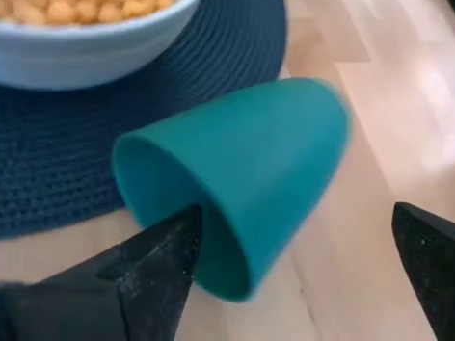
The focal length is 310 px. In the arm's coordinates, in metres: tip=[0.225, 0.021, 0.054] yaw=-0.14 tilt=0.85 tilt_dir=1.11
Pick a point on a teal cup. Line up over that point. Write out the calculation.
Teal cup: pixel (239, 177)
Going straight down, the gripper lands at: (283, 226)
Error right in the image ≈ -0.021 m
Error up in the image ≈ 0.012 m
Image right, in the arm's axes = (cos(yaw), sin(yaw)) = (cos(-0.14), sin(-0.14)) = (0.990, -0.140)
Image up, in the arm's axes = (-sin(yaw), cos(yaw)) = (0.140, 0.990)
Move = error right * image right + error up * image up = -0.021 * (0.990, -0.140) + 0.012 * (0.140, 0.990) = (-0.019, 0.015) m
Goal = tip + move = (0.225, 0.021) + (-0.019, 0.015) = (0.206, 0.036) m
Distance to move = sqrt((-0.019)^2 + 0.015^2) = 0.024 m
Lined up already (within 0.02 m)? 0.024 >= 0.02, so no
